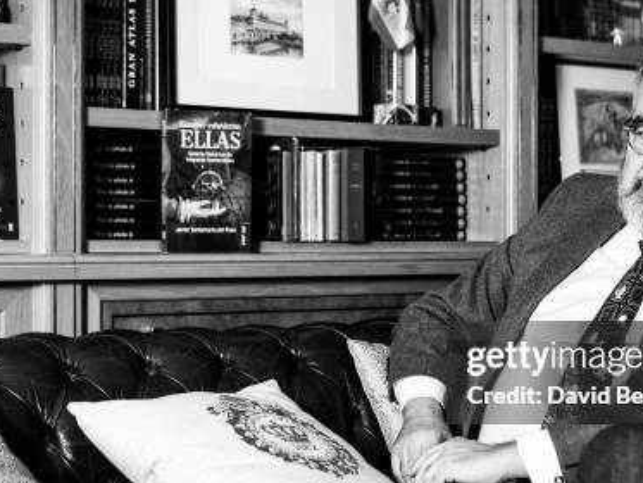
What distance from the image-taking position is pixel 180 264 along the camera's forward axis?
2780 mm

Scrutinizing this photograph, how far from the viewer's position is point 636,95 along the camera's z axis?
237cm

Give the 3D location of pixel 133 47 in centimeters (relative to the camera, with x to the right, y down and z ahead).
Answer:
(-38, -39, 279)

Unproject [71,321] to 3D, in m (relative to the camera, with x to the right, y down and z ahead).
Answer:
(-0.48, 0.16, 2.70)

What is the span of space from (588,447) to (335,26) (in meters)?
1.45

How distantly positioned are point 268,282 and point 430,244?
0.42 m

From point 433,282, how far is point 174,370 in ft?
3.18

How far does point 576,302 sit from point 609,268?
9cm

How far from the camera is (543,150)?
3314mm

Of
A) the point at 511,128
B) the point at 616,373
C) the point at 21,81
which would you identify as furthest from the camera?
the point at 511,128

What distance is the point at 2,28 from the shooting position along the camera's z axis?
2.63 meters

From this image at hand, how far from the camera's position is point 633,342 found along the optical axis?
222 cm

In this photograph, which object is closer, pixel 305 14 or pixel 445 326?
pixel 445 326

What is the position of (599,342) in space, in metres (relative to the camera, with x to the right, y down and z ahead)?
(0.45, 0.16, 2.26)

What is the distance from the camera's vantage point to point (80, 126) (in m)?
2.67

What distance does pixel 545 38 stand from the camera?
10.8 feet

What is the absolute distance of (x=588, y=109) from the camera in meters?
3.42

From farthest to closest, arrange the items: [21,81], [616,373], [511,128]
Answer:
[511,128] → [21,81] → [616,373]

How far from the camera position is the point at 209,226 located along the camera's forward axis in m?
2.83

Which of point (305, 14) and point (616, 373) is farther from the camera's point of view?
point (305, 14)

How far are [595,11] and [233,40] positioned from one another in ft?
3.57

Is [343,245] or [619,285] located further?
[343,245]

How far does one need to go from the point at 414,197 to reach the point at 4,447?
4.62ft
